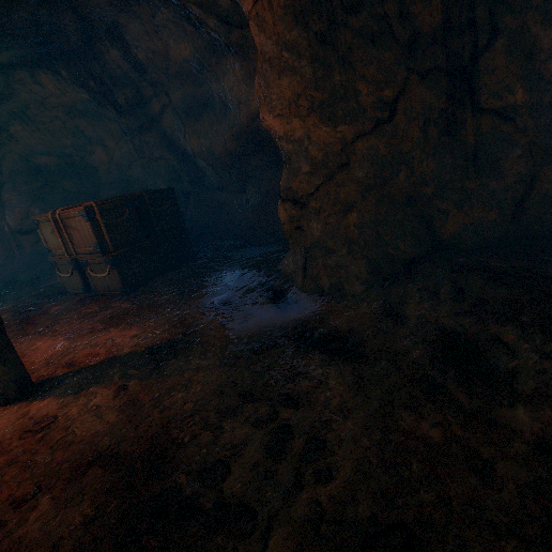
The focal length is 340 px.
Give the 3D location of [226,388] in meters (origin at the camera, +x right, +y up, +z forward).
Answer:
(-0.44, -1.01, 3.08)

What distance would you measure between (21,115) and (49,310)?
6419 mm

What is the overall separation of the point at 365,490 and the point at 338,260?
2.86 metres

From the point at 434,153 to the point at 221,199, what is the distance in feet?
20.6

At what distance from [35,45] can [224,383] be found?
349 inches

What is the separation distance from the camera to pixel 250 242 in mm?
8614

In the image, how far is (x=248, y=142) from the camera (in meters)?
7.79

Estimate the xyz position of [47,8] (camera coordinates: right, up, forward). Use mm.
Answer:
(-4159, 4903, 6582)

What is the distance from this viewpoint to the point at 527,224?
479 cm

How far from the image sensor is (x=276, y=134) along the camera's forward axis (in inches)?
185

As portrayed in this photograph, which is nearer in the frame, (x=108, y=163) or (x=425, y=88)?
(x=425, y=88)

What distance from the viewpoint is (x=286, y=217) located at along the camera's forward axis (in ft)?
15.9

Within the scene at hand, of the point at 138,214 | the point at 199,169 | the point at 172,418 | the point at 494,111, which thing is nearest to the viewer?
the point at 172,418

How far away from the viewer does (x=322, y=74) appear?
415cm

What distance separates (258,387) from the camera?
2.99 m

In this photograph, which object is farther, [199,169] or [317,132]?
[199,169]

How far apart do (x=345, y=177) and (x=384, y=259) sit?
1.17 m

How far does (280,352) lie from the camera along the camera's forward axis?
344 centimetres

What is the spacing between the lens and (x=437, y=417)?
224 cm

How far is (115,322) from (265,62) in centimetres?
421

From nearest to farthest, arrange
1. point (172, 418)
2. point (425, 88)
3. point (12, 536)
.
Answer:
1. point (12, 536)
2. point (172, 418)
3. point (425, 88)

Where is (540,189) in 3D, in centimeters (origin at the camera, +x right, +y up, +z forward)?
(381, 123, 472)

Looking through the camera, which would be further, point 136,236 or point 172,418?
point 136,236
